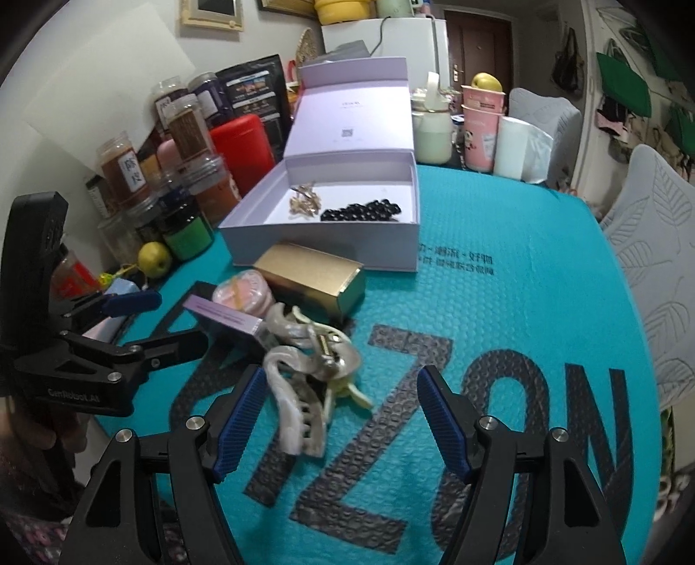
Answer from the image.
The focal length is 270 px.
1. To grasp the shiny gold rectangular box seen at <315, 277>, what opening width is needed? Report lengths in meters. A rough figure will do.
0.05 meters
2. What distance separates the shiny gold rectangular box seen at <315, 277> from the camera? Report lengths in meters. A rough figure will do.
0.23 meters
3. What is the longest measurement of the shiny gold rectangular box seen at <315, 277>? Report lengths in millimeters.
109 millimeters
